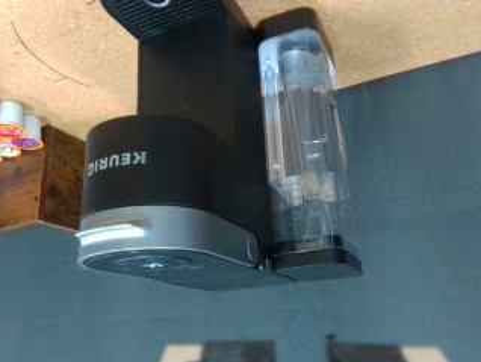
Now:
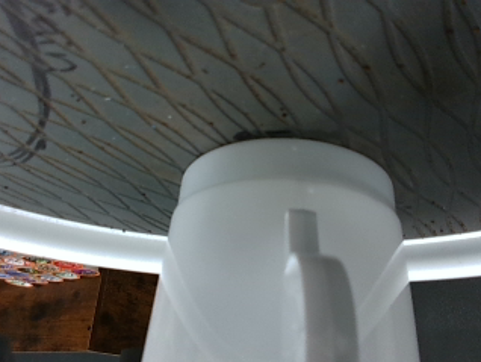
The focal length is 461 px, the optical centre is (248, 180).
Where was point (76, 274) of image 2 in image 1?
[16, 149]
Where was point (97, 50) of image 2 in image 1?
out of view
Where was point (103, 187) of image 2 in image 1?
out of view
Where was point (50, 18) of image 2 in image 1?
out of view
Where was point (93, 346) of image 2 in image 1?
[42, 216]
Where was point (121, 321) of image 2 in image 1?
[70, 196]
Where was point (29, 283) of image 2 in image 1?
out of view
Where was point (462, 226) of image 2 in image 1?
out of view
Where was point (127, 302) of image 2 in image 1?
[75, 178]
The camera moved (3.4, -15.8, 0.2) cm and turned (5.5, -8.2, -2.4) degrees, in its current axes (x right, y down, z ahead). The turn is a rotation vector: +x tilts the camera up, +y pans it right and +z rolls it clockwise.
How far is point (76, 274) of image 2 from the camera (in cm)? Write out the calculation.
Same point in image 1: (16, 149)
Lens distortion: small
With the camera's turn undone = (16, 149) rotated by (-5.5, 8.2, 2.4) degrees = (95, 186)
Shift in y = 186 − 274 = -88 px
Pixels from centre = 186 − 180 = 6 px
Depth = (focal length × move down − pixels from centre × move ahead) / shift = (461 × (-15.8) − 6 × 0.2) / (-88) = (-7283.8 − 1.2) / (-88) = -7285 / (-88) = 82.8 cm
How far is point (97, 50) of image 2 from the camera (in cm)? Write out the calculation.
Same point in image 1: out of view, so can't triangulate
Estimated depth ≈ 9.2 cm
